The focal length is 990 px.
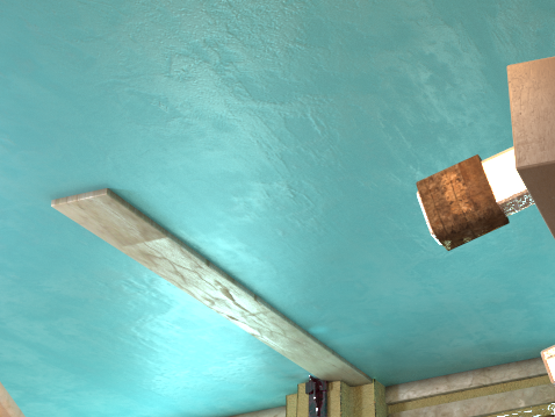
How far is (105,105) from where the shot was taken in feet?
18.4

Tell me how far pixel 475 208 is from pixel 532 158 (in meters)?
0.45

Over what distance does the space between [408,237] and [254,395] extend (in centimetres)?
335

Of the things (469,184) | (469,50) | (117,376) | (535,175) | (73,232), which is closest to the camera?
(535,175)

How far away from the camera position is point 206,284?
24.2ft

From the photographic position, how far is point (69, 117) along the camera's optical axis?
5718 millimetres

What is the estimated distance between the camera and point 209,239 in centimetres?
689

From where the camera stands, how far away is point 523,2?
184 inches

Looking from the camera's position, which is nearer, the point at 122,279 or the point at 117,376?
the point at 122,279

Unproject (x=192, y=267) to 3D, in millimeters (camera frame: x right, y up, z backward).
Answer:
(-517, -397, -7158)

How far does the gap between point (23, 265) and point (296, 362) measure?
2.47 metres

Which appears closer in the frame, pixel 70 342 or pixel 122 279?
pixel 122 279

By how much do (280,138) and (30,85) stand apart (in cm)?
119

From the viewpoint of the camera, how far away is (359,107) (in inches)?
216

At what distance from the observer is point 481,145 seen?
18.9ft

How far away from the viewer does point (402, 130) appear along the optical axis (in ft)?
18.6

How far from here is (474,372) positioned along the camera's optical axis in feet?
30.0

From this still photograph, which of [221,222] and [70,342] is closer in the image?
[221,222]

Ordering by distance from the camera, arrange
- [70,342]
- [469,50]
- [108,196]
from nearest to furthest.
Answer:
[469,50], [108,196], [70,342]

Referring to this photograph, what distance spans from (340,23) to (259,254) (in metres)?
2.50

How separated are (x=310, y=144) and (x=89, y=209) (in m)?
1.41

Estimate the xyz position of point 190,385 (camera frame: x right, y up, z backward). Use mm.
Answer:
(-677, -1538, -9327)

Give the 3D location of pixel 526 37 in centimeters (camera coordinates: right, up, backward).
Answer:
(117, 86, -489)
